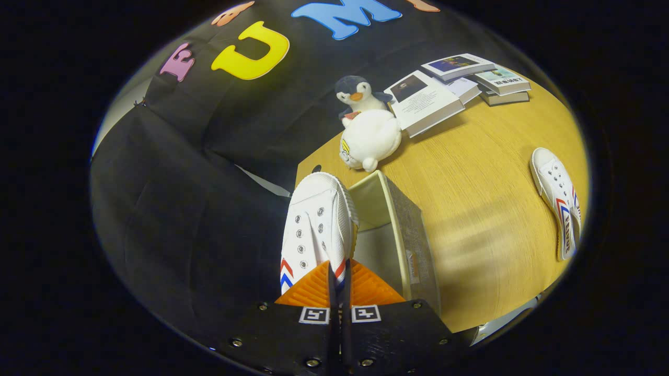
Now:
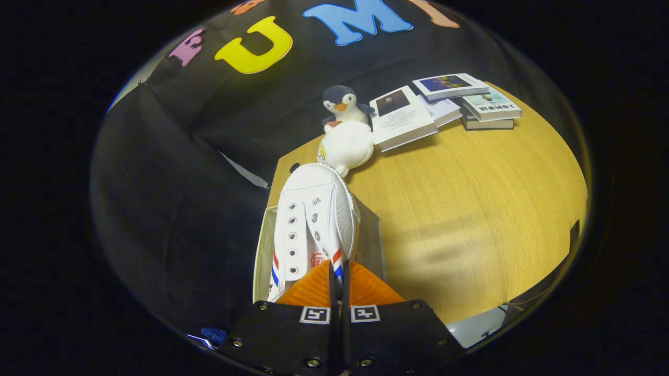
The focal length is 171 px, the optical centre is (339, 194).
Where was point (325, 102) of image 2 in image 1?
[338, 94]
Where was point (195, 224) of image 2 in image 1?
[218, 239]
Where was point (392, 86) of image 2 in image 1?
[401, 73]
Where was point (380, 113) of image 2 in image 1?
[399, 99]
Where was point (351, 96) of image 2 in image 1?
[365, 84]
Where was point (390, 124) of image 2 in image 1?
[413, 107]
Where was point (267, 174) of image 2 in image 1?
[289, 182]
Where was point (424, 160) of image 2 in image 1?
[457, 140]
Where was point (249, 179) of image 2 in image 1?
[270, 190]
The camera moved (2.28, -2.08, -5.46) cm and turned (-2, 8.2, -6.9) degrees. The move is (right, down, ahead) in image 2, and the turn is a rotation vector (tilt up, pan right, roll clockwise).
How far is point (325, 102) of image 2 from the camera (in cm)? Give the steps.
Same point in image 1: (338, 94)
Lens distortion: too large to triangulate
Depth ≈ 44.9 cm
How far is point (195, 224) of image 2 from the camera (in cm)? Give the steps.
Same point in image 1: (218, 239)
Lens distortion: too large to triangulate
Depth ≈ 60.2 cm
